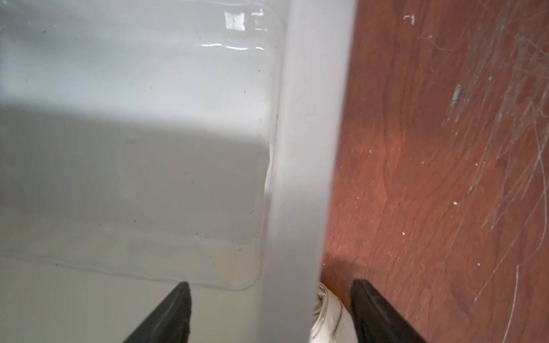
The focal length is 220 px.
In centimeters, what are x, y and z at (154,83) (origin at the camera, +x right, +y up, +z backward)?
(-9.8, 6.7, -18.1)

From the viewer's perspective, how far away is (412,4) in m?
0.164

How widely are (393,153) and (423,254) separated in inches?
3.40

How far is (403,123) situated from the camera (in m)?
0.175

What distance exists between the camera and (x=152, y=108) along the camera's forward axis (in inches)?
7.25

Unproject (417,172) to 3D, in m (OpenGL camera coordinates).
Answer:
(0.117, -0.001, -0.179)

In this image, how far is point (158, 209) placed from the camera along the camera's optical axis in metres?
0.195

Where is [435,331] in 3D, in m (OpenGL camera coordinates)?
(0.145, -0.134, -0.196)

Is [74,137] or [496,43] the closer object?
[496,43]

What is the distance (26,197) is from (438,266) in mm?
373

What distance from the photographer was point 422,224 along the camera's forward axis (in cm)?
18.4

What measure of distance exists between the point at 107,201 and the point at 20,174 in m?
0.083

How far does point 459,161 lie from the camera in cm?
17.6

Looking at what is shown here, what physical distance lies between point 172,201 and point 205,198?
0.030 metres

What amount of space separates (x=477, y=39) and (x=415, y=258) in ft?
0.551

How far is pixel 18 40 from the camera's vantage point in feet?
0.595

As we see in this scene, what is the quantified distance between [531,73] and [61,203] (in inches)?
15.82

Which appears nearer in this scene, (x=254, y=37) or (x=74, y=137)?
(x=254, y=37)

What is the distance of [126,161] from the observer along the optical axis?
192 mm

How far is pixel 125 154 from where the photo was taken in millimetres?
192
